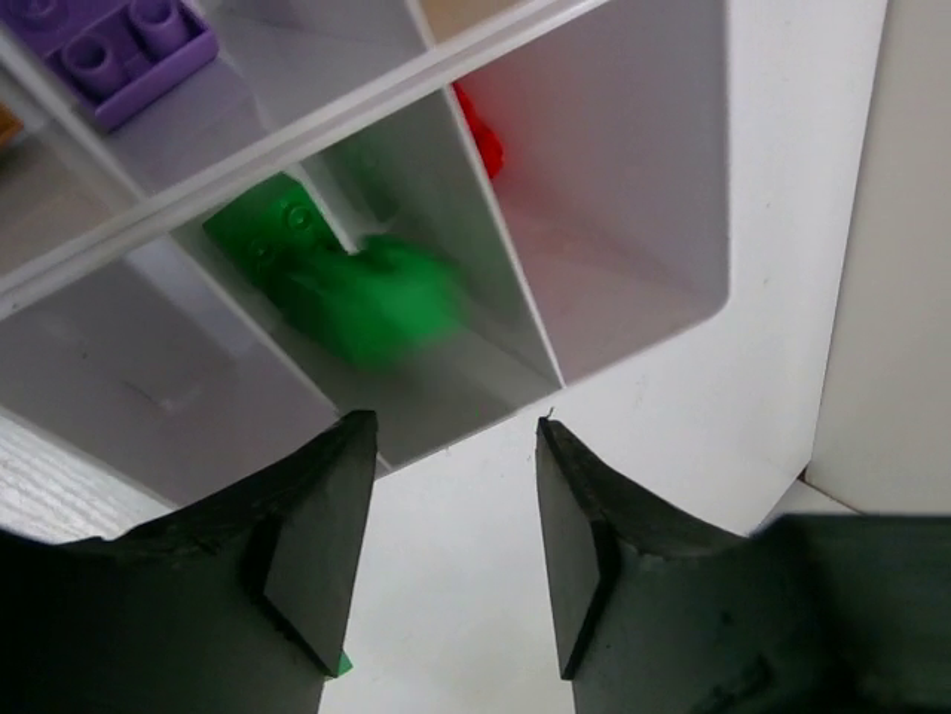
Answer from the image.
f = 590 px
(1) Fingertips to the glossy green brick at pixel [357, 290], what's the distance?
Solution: 51 mm
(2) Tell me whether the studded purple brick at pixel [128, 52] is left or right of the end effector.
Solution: Left
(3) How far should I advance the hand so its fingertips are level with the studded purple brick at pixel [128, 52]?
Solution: 45 mm
